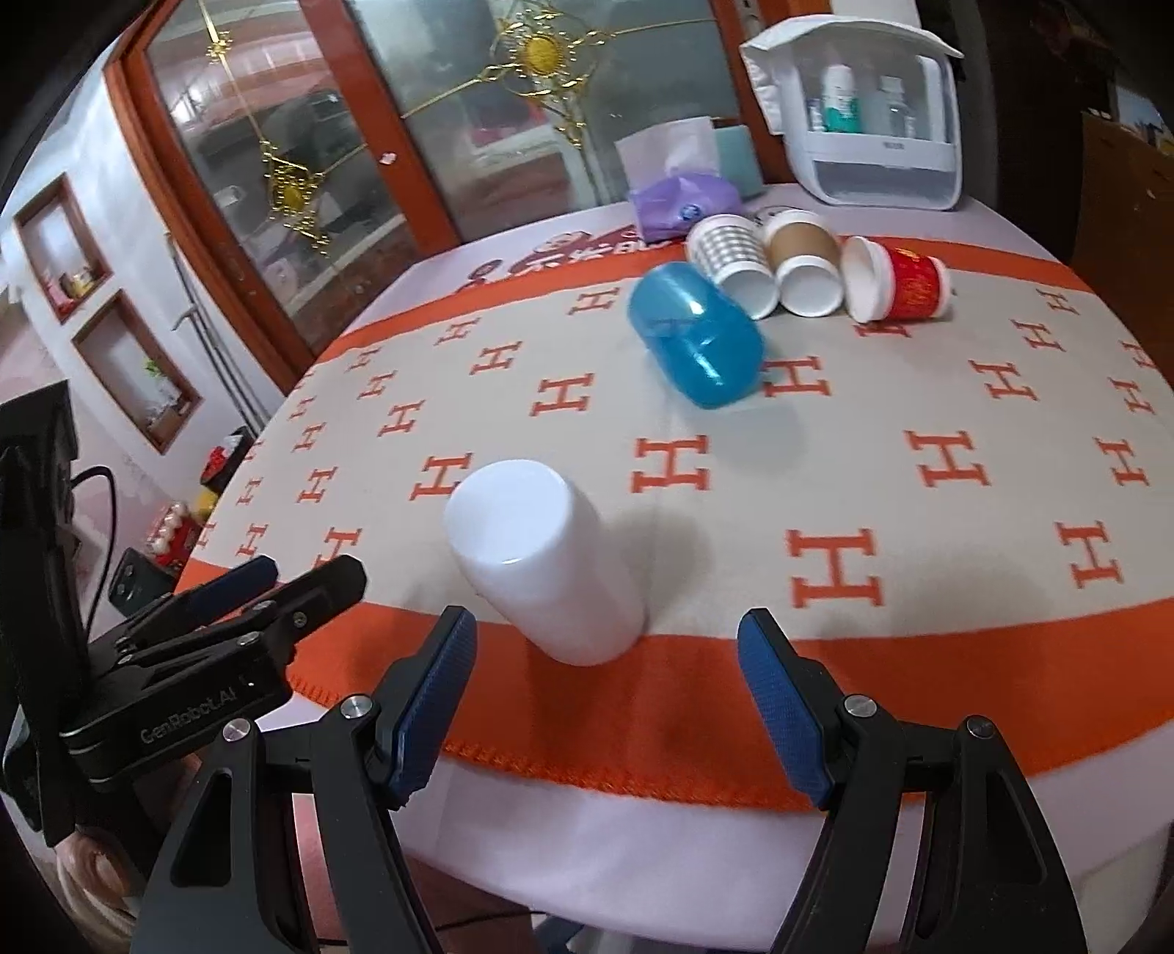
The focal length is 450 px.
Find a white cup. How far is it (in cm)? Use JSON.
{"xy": [532, 544], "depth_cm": 14.6}
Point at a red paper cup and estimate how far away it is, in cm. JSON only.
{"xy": [894, 282], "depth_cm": 25.4}
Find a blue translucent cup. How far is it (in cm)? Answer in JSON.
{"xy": [703, 339], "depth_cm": 25.9}
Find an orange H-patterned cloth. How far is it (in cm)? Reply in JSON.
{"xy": [943, 505], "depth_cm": 19.9}
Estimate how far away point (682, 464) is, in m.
0.270
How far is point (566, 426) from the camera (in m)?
0.321
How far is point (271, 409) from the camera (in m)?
1.259
